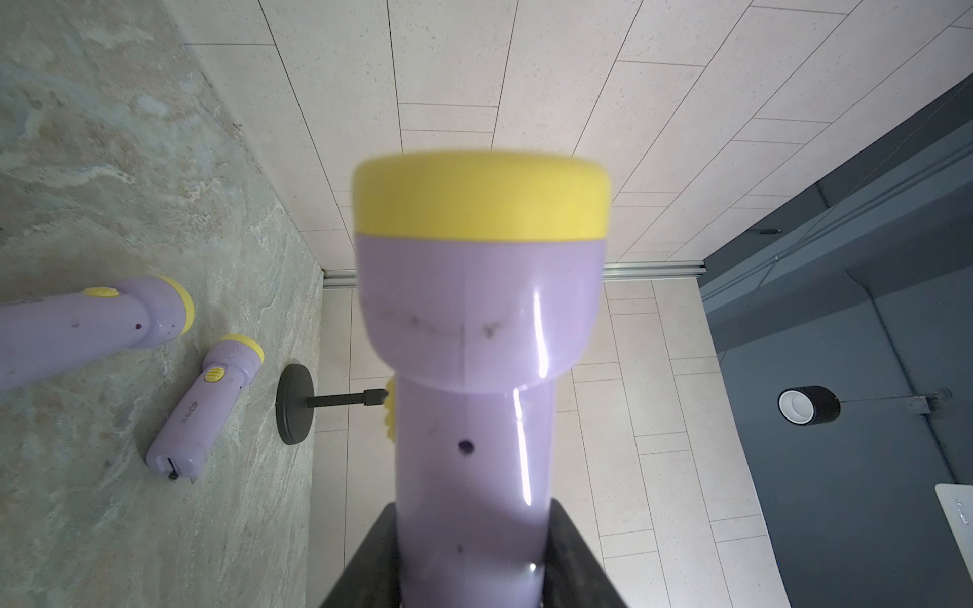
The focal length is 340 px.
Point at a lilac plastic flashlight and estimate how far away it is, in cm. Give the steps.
Position in the image: (106, 326)
Edge pixels: (82, 291), (98, 357)
Apparent span = √((98 - 82)² + (357 - 291)²) = 68 px
Real span ≈ 3.5 cm
Distance from the camera = focal length × real span / apparent span = 340 × 3.5 / 68 = 17.5 cm
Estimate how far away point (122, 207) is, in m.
0.242
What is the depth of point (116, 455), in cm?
22.8
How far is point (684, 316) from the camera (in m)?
0.867
